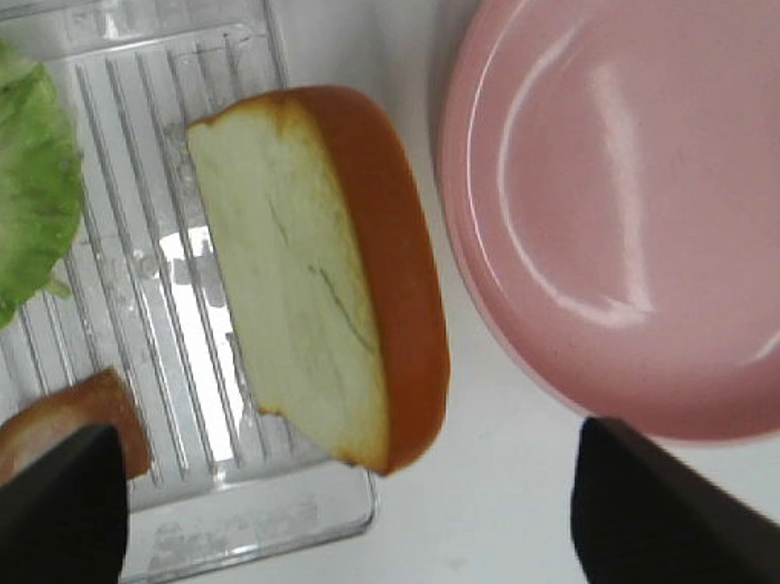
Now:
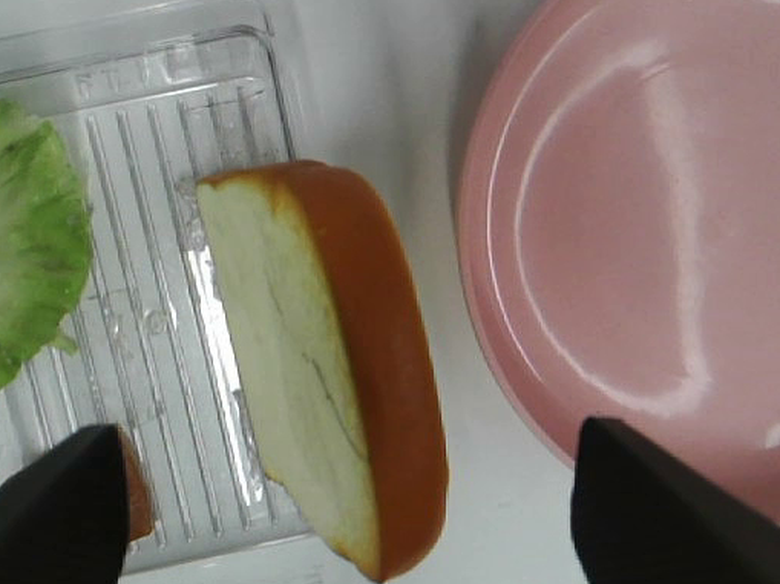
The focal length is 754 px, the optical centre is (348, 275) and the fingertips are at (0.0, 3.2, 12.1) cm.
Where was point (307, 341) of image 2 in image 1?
[314, 252]
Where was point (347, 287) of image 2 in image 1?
[358, 190]
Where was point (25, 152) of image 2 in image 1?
[18, 95]
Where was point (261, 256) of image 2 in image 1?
[262, 182]
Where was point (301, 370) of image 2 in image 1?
[306, 284]
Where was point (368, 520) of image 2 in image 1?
[377, 412]
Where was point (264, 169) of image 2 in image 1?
[266, 94]
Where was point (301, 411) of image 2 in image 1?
[304, 327]
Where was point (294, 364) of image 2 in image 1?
[299, 281]
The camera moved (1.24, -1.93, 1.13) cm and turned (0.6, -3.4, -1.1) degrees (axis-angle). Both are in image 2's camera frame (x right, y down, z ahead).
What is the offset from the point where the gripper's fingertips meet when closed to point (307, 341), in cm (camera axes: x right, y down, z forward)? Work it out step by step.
In image 1: (314, 252)
Lens distortion: small
Without the rotation = (314, 252) rotated by (-0.6, 3.4, 1.1) degrees = (359, 260)
Disparity in y = 260 − 341 = -81 px
Pixels from centre = 260 − 275 = -15 px
Depth = (focal length × move down − pixels from centre × move ahead) ÷ disparity = (754 × (-1.93) − (-15) × 1.13) ÷ (-81) = (-1455.22 − (-16.95)) ÷ (-81) = -1438.27 ÷ (-81) = 17.8 cm
Right of the camera = (x − centre x) × depth ÷ focal length = (307 − 348) × 17.8 ÷ 754 = -1.0 cm
Down from the camera = (y − centre y) × depth ÷ focal length = (341 − 275) × 17.8 ÷ 754 = 1.6 cm
Offset = (right, down, depth) − fingertips = (-1.0, 1.6, 17.8) − (0.0, 3.2, 12.1) = (-1.0, -1.6, 5.7) cm
Between the fingers? no
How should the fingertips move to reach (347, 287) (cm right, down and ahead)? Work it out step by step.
In image 1: (358, 190)
Lens distortion: small
Without the rotation = (358, 190) rotated by (-0.6, 3.4, 1.1) degrees = (404, 198)
Disparity in y = 198 − 287 = -89 px
Pixels from centre = 198 − 275 = -77 px
Depth = (focal length × move down − pixels from centre × move ahead) ÷ disparity = (754 × (-1.93) − (-77) × 1.13) ÷ (-89) = (-1455.22 − (-87.01)) ÷ (-89) = -1368.21 ÷ (-89) = 15.4 cm
Right of the camera = (x − centre x) × depth ÷ focal length = (347 − 348) × 15.4 ÷ 754 = 0.0 cm
Down from the camera = (y − centre y) × depth ÷ focal length = (287 − 275) × 15.4 ÷ 754 = 0.2 cm
Offset = (right, down, depth) − fingertips = (0.0, 0.2, 15.4) − (0.0, 3.2, 12.1) = (0.0, -3.0, 3.3) cm
Between the fingers? no
